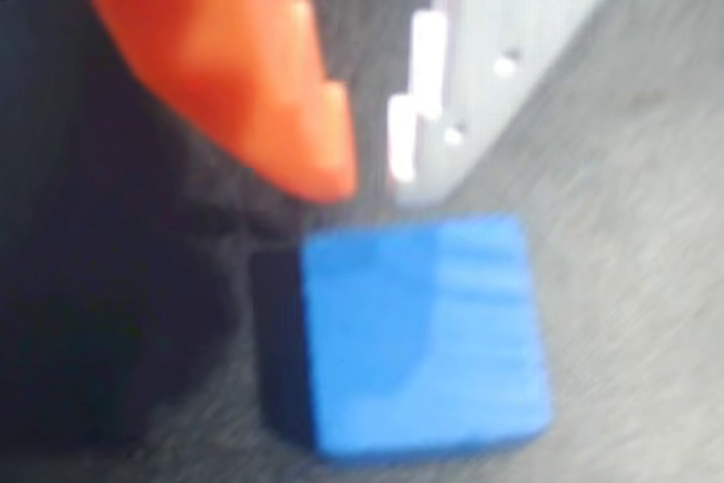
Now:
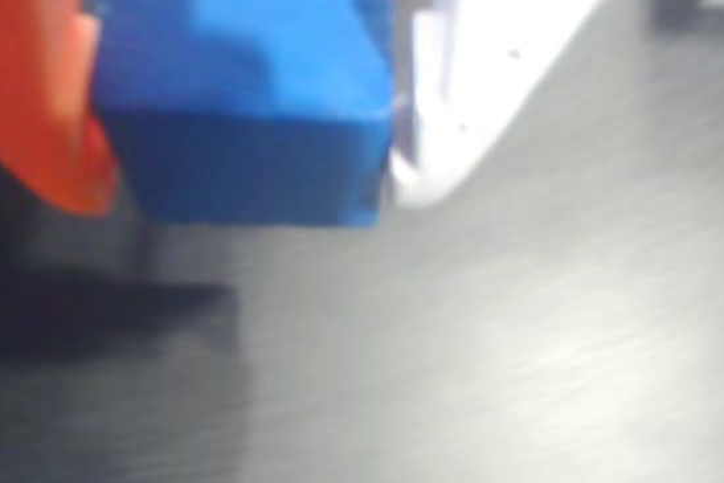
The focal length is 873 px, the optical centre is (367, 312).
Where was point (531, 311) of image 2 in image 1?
out of view
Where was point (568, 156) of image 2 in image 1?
out of view
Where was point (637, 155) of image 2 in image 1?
out of view
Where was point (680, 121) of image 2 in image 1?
out of view
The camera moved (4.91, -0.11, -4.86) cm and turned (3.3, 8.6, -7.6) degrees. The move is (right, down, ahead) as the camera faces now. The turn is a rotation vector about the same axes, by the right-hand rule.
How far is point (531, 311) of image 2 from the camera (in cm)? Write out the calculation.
In image 1: out of view, so can't triangulate
Estimated depth ~ 15.1 cm
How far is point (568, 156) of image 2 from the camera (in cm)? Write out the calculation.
In image 1: out of view, so can't triangulate
Estimated depth ~ 15.7 cm
